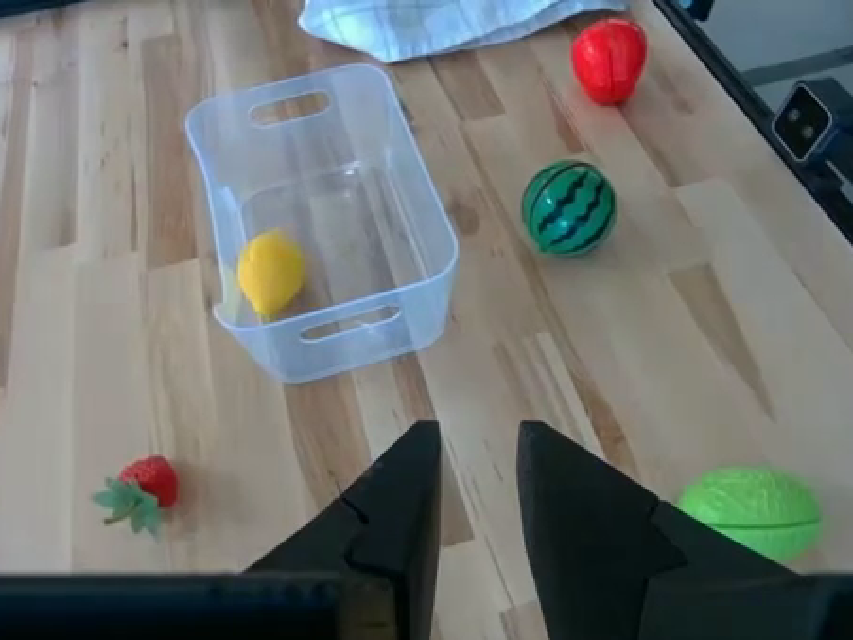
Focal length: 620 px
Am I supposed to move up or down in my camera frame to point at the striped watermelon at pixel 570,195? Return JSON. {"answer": "up"}
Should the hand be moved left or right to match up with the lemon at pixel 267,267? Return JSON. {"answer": "left"}
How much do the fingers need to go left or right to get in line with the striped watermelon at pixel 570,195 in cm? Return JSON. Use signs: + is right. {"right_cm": 7.6}
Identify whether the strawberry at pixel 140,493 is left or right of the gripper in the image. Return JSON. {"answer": "left"}
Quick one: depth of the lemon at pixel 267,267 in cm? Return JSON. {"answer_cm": 39.4}
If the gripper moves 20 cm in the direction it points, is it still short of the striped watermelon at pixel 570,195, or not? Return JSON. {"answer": true}
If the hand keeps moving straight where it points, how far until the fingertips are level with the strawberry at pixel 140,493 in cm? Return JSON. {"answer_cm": 18.7}
